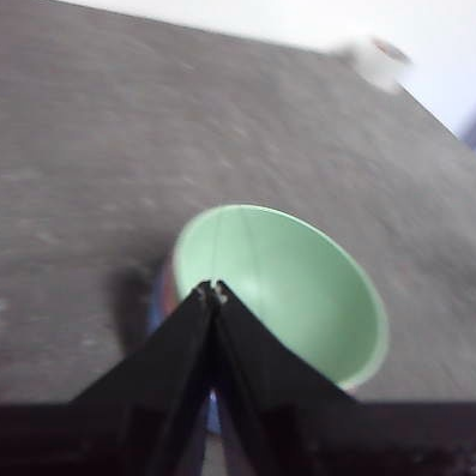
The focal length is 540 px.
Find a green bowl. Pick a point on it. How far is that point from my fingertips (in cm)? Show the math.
Where the fingertips would meet: at (216, 319), depth ≈ 12.3 cm
Green bowl: at (291, 275), depth ≈ 43.6 cm
Ahead = object depth - fingertip depth = 43.6 - 12.3 = 31.3 cm
Right of the fingertips ≈ 6.3 cm
Down from the fingertips ≈ 4.0 cm
Distance = √(ahead² + right² + down²) = √(31.3² + 6.3² + 4.0²) = 32.2 cm
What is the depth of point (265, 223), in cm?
42.3
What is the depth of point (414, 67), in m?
1.224
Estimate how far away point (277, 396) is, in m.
0.080
